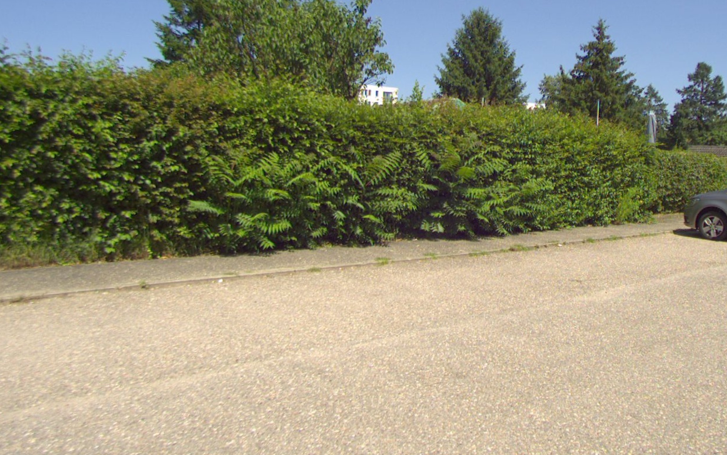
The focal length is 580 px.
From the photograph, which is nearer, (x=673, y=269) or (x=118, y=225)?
(x=118, y=225)

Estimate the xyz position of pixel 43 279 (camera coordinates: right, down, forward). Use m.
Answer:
(-3.26, 0.50, 6.49)

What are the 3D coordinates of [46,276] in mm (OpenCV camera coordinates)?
(-3319, 490, 6651)

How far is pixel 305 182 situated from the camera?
8768 mm

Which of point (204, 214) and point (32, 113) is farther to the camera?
point (204, 214)

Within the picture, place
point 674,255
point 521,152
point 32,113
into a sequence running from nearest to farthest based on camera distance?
1. point 32,113
2. point 674,255
3. point 521,152

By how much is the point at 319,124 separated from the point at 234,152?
1.39 metres

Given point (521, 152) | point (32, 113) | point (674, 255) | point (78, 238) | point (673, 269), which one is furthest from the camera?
point (521, 152)

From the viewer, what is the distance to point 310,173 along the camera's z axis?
9032 mm

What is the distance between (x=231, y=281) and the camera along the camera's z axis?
6.78 metres

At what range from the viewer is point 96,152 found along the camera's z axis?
24.3 ft

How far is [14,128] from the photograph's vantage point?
276 inches

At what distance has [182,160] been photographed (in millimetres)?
8001

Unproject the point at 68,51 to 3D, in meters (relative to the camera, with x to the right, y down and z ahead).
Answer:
(-3.61, -2.10, 7.58)

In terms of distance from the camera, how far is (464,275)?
7.39 meters

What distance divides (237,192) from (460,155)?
3933 millimetres

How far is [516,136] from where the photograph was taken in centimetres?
1119

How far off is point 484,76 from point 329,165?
34.8 meters

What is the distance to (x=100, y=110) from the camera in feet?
24.5

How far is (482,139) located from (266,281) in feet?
17.2

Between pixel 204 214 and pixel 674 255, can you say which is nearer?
pixel 204 214

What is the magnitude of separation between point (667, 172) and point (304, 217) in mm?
12023

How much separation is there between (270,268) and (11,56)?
3.63 m
